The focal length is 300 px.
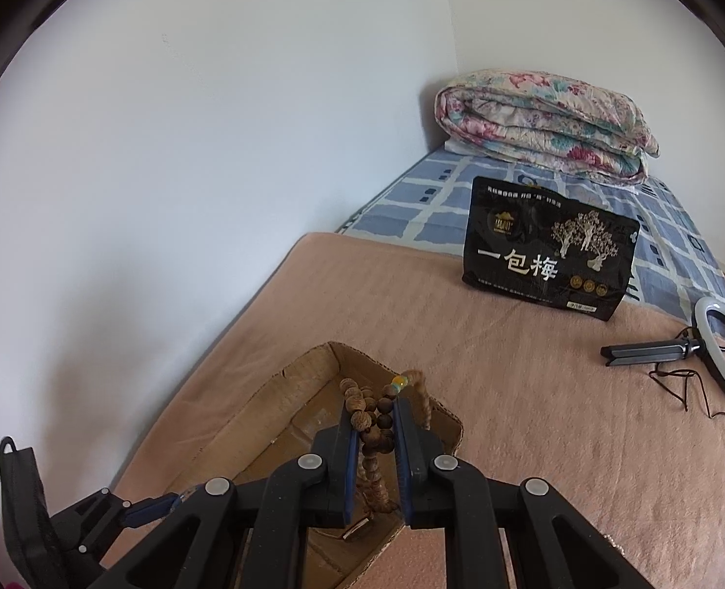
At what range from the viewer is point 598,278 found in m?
0.299

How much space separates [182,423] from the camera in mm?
312

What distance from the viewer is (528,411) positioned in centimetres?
26.5

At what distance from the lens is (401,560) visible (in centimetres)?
18.1

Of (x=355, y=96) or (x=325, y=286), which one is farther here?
(x=355, y=96)

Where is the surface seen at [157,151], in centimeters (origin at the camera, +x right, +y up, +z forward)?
(-25.2, 18.4, 27.6)

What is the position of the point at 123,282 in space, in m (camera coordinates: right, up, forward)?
(-0.293, 0.024, 0.282)

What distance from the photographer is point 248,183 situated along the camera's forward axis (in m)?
0.417

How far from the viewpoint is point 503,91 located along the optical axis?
65.8 centimetres

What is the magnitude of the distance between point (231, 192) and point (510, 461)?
1.600 feet

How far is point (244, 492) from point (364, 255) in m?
0.447

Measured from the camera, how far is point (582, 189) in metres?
0.654

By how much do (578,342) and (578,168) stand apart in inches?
28.70

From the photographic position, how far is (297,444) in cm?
27.6

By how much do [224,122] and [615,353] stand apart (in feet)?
1.956

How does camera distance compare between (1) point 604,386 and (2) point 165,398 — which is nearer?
(1) point 604,386

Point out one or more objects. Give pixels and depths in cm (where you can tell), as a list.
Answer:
- blue checked sheet (418,211): 63.0 cm
- folded floral quilt (545,118): 66.9 cm
- folded tripod (720,357)

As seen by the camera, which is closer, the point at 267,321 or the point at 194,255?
the point at 194,255
